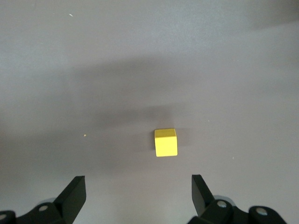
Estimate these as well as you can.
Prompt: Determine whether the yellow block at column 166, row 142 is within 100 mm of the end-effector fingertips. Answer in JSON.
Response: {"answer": false}

